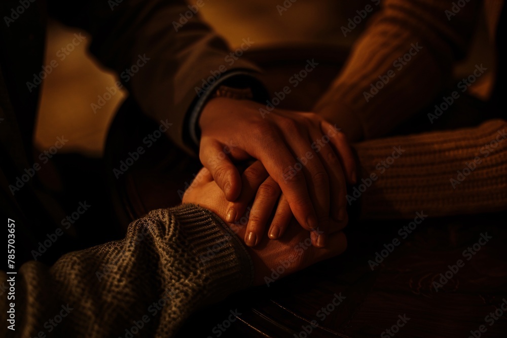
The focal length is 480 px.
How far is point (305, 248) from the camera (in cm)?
41.5
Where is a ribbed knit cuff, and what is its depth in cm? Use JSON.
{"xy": [216, 250], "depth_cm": 38.7}
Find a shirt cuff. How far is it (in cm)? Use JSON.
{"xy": [209, 92], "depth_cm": 50.3}
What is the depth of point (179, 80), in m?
0.522
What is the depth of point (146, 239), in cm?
37.6
